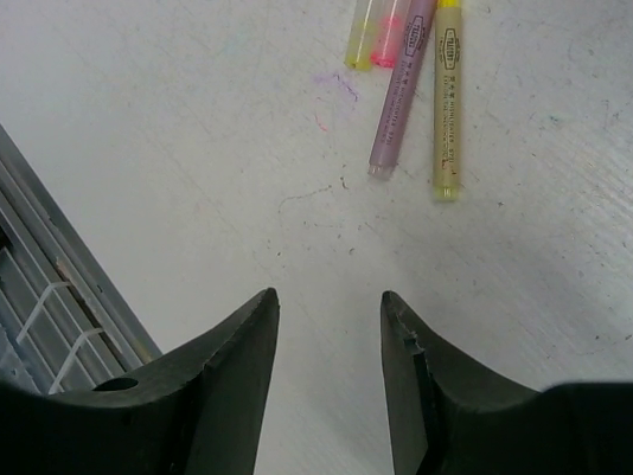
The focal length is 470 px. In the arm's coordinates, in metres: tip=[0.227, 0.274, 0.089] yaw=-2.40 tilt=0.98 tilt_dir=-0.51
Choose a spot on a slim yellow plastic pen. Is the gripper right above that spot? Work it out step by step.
Slim yellow plastic pen: pixel (448, 24)
Where the gripper would land: (402, 290)
Gap right in the image ≈ 0.026 m
Gap up in the image ≈ 0.112 m
Image right, in the arm's axes = (cos(yaw), sin(yaw)) = (cos(-2.40), sin(-2.40)) = (-0.737, -0.675)
Image up, in the arm's axes = (-sin(yaw), cos(yaw)) = (0.675, -0.737)
Move = gap right * image right + gap up * image up = 0.026 * (-0.737, -0.675) + 0.112 * (0.675, -0.737) = (0.056, -0.100) m
Target = tip + move = (0.227, 0.274) + (0.056, -0.100) = (0.283, 0.174) m
Distance to move = sqrt(0.056^2 + (-0.100)^2) = 0.115 m
Lined up (within 0.02 m)? 0.115 >= 0.02, so no
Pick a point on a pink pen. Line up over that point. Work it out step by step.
Pink pen: pixel (388, 142)
Where the gripper would land: (402, 290)
Gap right in the image ≈ -0.003 m
Gap up in the image ≈ 0.066 m
Image right, in the arm's axes = (cos(yaw), sin(yaw)) = (cos(-2.40), sin(-2.40)) = (-0.737, -0.675)
Image up, in the arm's axes = (-sin(yaw), cos(yaw)) = (0.675, -0.737)
Move = gap right * image right + gap up * image up = -0.003 * (-0.737, -0.675) + 0.066 * (0.675, -0.737) = (0.047, -0.047) m
Target = tip + move = (0.227, 0.274) + (0.047, -0.047) = (0.274, 0.227) m
Distance to move = sqrt(0.047^2 + (-0.047)^2) = 0.066 m
Lined up before moving (within 0.02 m)? 0.066 >= 0.02, so no
